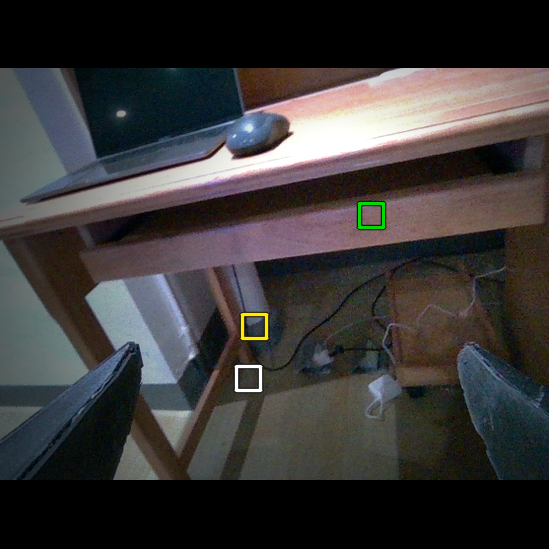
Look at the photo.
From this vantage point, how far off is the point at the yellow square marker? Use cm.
about 138.8 cm
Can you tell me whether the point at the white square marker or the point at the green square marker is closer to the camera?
the point at the green square marker
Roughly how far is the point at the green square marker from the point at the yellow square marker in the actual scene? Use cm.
about 105.4 cm
